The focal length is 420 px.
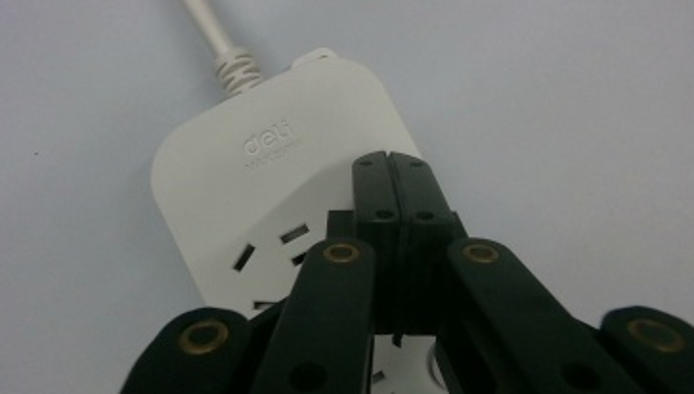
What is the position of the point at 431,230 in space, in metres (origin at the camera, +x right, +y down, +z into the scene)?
(0.017, 0.007, 0.082)

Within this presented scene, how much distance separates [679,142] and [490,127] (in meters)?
0.067

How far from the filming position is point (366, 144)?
0.114 meters

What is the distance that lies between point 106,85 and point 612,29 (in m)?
0.182

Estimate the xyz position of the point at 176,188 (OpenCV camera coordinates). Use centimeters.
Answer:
(-4.7, -0.2, 11.6)

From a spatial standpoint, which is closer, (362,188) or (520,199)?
(362,188)

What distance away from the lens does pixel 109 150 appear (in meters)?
0.148

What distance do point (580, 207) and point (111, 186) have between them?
16.3 centimetres

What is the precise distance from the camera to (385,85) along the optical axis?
0.147 meters

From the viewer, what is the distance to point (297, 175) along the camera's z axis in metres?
0.114

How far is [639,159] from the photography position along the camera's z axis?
142 mm

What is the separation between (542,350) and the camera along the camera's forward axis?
54 mm

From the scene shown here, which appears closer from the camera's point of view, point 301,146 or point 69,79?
point 301,146

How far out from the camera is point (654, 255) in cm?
13.8

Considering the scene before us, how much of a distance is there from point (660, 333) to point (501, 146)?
0.093 metres

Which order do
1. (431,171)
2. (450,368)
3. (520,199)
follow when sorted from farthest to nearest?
1. (520,199)
2. (431,171)
3. (450,368)

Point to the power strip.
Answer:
[241, 159]

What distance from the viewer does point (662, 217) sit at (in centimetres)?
13.9
